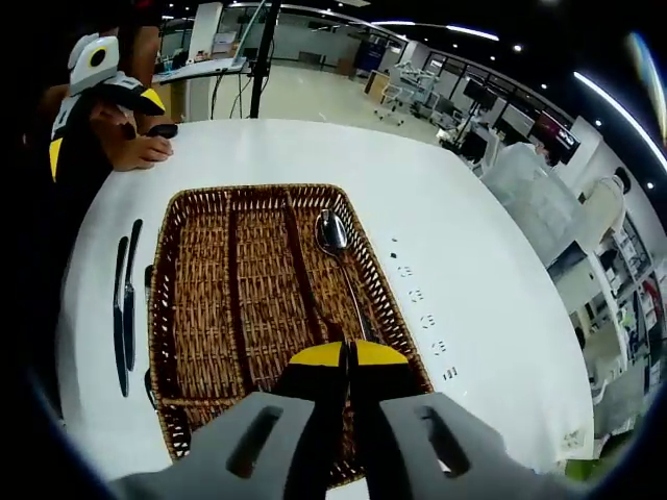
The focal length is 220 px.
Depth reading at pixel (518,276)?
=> approx. 41.4 centimeters
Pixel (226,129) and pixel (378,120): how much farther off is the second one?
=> approx. 280.1 centimeters
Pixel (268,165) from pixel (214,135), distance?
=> approx. 20.6 centimeters
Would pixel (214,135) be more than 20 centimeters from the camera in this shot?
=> yes
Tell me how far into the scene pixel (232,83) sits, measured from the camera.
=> approx. 312.7 centimeters
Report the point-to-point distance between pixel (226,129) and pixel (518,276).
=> approx. 82.3 centimeters
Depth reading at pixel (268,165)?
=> approx. 39.2 centimeters
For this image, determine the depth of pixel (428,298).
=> approx. 29.9 centimeters
